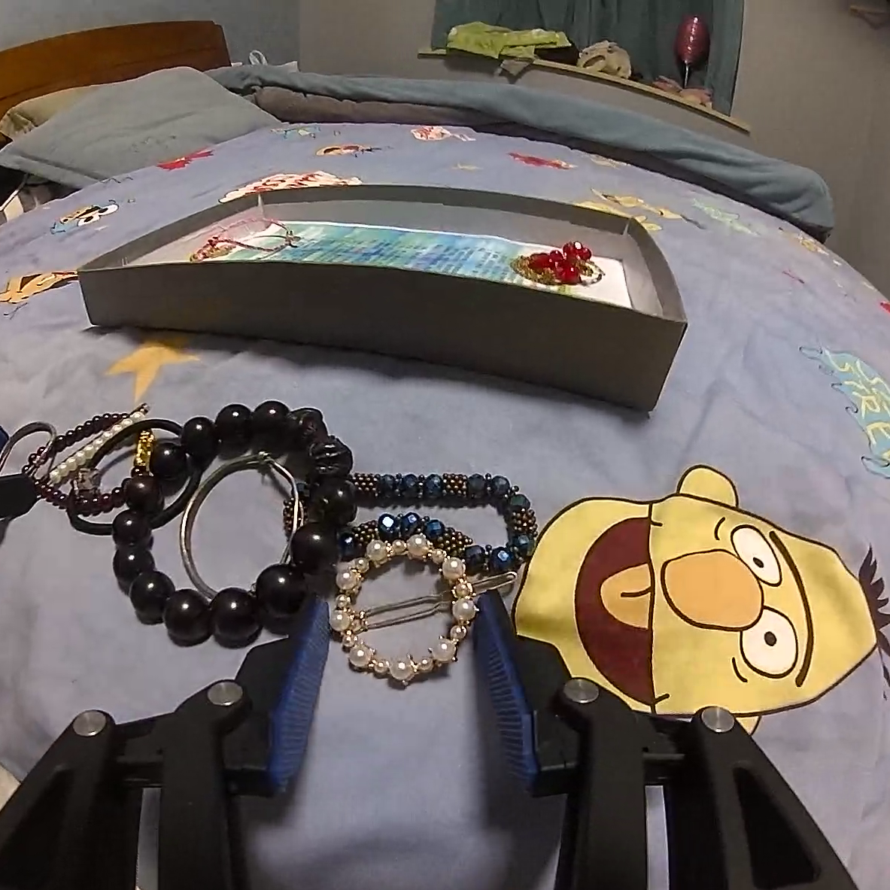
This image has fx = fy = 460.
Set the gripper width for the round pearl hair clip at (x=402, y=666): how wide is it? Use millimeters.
approximately 36 millimeters
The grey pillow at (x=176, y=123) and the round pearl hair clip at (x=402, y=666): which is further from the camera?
the grey pillow
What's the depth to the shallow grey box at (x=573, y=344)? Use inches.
approximately 5 inches
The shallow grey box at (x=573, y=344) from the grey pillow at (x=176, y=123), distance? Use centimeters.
approximately 112 centimeters
